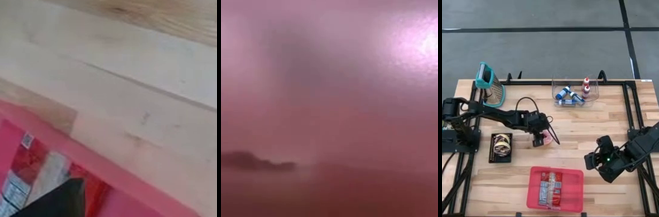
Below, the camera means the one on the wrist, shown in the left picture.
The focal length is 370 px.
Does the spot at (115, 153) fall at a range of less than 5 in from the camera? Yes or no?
no
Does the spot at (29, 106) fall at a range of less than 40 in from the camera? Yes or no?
yes
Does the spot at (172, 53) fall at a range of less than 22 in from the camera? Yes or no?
yes
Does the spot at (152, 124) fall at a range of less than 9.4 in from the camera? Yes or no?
no
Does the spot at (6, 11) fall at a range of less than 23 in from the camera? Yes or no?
yes
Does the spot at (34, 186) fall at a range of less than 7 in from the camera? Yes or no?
no
